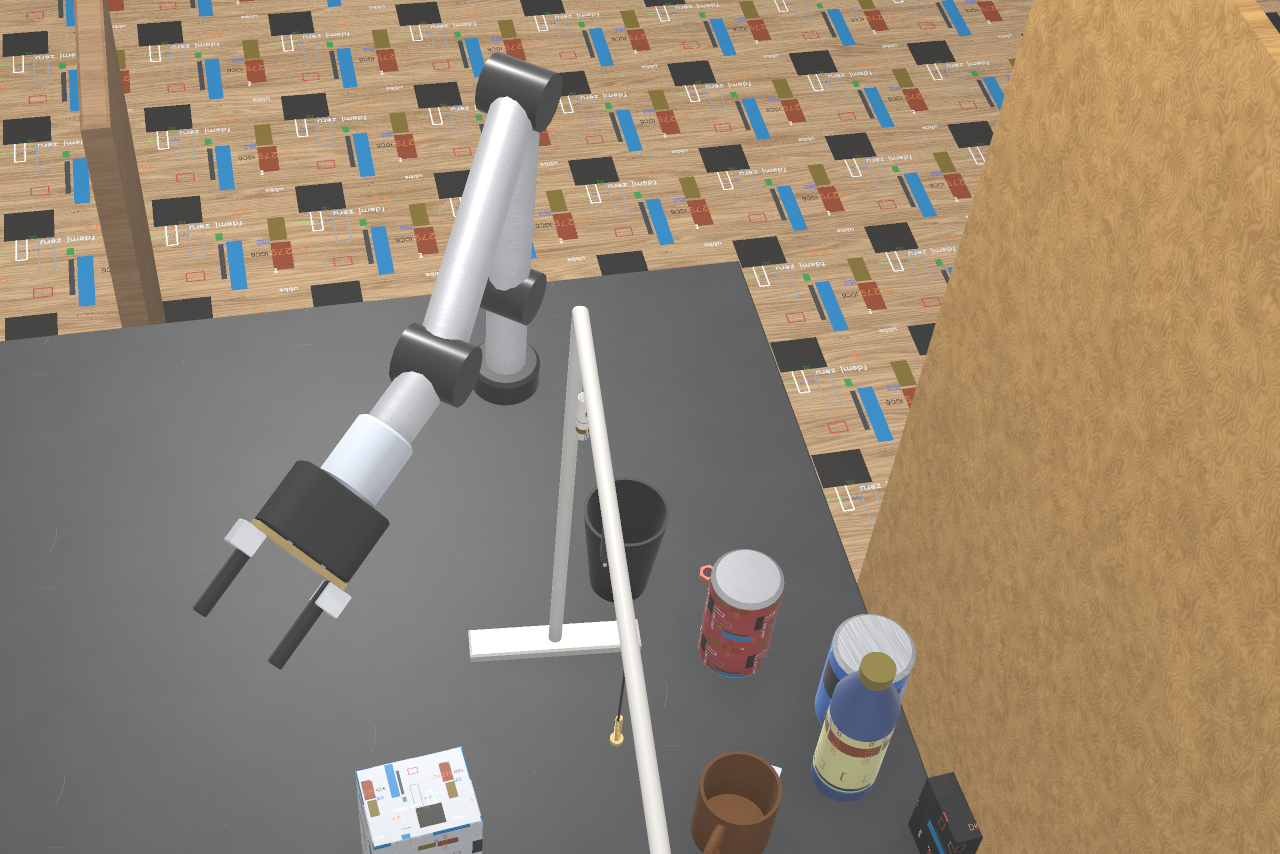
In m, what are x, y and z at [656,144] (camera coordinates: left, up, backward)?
(-0.033, 0.566, -3.563)

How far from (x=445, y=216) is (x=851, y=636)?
1.99 m

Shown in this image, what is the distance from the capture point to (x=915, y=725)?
8.082 feet

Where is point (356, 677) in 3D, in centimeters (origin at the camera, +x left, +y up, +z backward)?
(26.0, -23.0, -163.0)

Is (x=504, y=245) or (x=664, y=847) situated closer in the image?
(x=664, y=847)

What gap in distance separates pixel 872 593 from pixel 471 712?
1.08 meters

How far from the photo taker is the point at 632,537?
5.626ft

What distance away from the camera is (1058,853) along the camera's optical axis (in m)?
2.04

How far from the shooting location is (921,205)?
3.51 metres

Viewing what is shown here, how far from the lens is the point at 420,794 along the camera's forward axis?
1375 millimetres

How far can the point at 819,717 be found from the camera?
1631 mm

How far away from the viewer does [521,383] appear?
1.83 meters

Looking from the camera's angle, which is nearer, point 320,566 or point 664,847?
point 664,847

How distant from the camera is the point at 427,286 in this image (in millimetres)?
3263

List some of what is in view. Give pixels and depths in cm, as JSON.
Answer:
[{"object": "bottle", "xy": [857, 730], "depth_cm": 149.5}, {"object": "cup", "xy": [637, 526], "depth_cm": 170.2}]

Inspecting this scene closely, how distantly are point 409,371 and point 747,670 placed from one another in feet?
1.42

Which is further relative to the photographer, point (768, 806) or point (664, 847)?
point (768, 806)

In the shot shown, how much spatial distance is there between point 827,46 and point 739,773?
253.9cm
